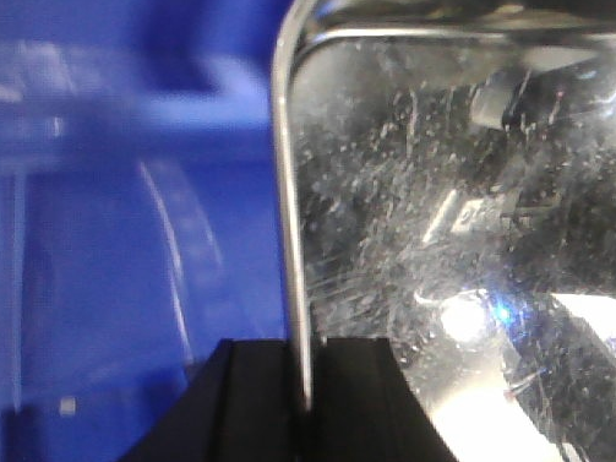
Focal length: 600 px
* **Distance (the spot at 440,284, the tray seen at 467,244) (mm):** 13
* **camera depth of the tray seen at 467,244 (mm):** 166
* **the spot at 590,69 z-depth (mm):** 175
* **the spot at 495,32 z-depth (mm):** 159
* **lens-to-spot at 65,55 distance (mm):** 445
